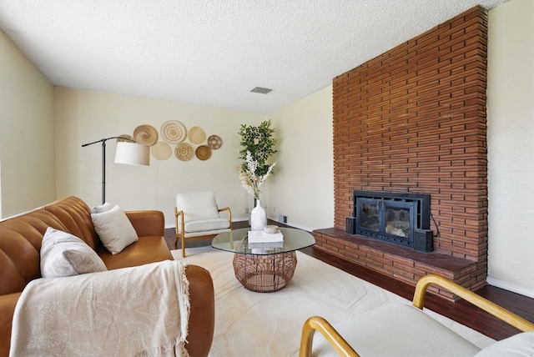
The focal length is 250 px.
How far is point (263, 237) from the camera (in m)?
2.342
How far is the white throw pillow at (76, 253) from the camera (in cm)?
109.6
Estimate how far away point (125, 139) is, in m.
4.605
